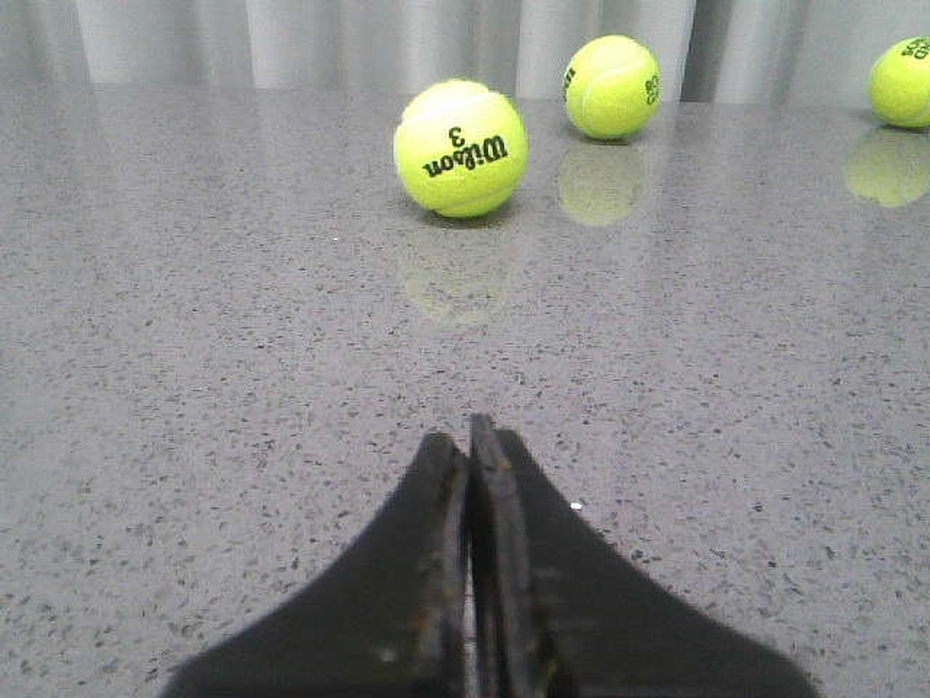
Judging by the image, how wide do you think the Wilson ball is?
Approx. 6.8 cm
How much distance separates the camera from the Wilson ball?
Approx. 34.3 cm
